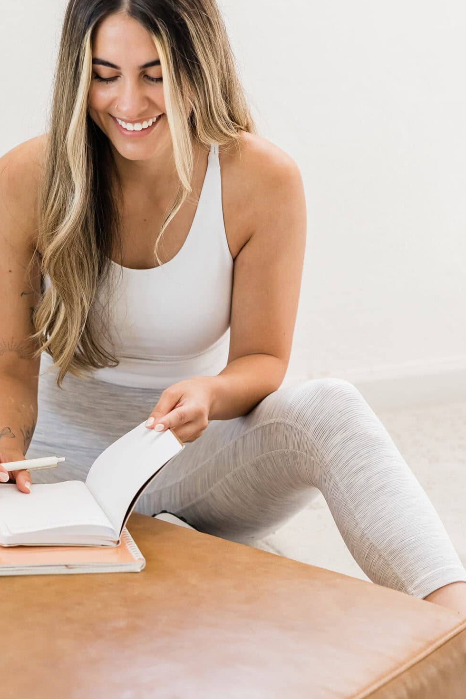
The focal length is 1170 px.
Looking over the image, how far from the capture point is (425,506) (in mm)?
1449

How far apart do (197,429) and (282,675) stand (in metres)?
0.44

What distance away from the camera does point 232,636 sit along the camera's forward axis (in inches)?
46.6

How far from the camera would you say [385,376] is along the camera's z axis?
9.33 feet

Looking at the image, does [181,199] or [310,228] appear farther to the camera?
[310,228]

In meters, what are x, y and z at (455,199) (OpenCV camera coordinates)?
(0.53, -0.36, 2.82)

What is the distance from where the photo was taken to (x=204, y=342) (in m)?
1.75

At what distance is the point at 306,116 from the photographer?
2.59 m

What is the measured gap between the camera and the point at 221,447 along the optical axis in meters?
1.67

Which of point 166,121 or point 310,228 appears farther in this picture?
point 310,228

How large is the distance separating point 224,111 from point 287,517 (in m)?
0.60

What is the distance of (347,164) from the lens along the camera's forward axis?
2674 mm

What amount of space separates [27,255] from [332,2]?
117 cm

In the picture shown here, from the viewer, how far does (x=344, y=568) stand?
6.49 ft

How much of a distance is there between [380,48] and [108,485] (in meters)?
1.54

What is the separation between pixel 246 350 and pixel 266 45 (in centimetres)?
102

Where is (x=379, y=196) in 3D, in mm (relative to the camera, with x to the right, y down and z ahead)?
(341, -355, 2734)

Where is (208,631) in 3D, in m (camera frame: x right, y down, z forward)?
(-0.02, 0.29, 1.19)

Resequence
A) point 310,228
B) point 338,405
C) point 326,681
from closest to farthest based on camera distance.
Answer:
1. point 326,681
2. point 338,405
3. point 310,228

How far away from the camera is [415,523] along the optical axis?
1.43 m

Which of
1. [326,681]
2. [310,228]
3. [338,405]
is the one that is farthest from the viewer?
[310,228]

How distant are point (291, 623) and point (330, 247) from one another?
5.21ft

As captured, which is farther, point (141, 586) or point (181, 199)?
point (181, 199)
